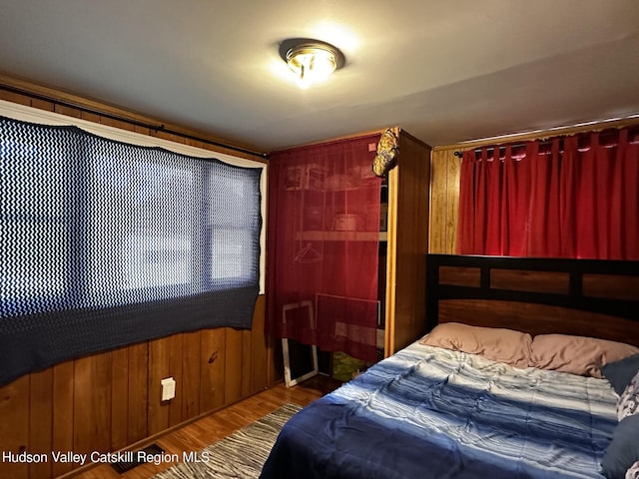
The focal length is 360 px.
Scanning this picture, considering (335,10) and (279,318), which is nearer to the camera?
(335,10)

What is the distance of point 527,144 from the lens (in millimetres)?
2732

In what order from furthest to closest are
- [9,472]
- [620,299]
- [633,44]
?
1. [620,299]
2. [9,472]
3. [633,44]

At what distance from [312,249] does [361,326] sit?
80cm

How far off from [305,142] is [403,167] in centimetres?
94

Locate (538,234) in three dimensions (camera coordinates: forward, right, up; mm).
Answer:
(2709, 1664, 42)

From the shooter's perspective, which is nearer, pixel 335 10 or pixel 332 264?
pixel 335 10

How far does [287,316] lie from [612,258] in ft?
8.42

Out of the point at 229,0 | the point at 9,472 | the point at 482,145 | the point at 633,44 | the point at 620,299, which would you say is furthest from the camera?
the point at 482,145

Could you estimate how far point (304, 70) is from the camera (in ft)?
5.42

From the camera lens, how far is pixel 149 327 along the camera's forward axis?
8.36 ft

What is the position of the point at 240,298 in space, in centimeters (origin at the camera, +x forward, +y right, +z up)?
(321, -71, -54)

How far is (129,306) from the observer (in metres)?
2.43

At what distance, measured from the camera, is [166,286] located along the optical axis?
8.63 feet

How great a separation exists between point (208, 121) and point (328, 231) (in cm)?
128

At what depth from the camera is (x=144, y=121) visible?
2539mm

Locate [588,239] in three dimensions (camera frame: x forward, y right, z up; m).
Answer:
(2.53, 1.91, 0.00)

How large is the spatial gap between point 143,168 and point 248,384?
2.13 metres

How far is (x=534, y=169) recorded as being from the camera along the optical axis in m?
2.71

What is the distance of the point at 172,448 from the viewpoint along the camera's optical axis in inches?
99.3

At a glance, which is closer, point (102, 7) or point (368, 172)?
point (102, 7)

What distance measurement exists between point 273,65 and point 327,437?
1725 mm

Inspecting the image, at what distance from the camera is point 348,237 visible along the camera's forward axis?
9.59 feet
